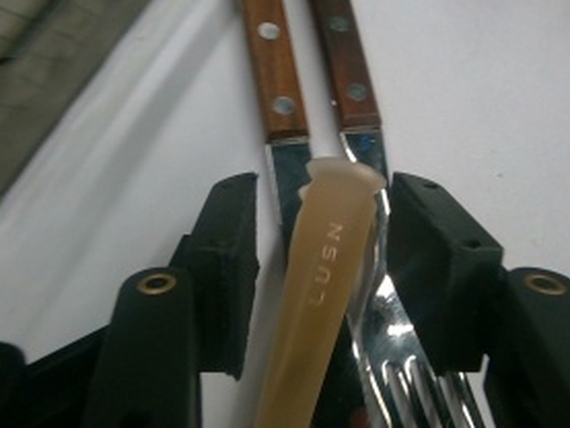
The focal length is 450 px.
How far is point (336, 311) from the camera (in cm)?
8.6
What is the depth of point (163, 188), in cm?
13.0
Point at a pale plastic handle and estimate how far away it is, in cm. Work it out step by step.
Location: (334, 231)
Edges: (284, 290), (346, 302)
Size in the image = sqrt((346 - 284)^2 + (302 - 290)^2) = 63 px
Real size: about 1.2 cm
Depth = focal length * real size / size in the image = 450 * 1.2 / 63 = 8.6 cm
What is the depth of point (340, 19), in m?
0.145
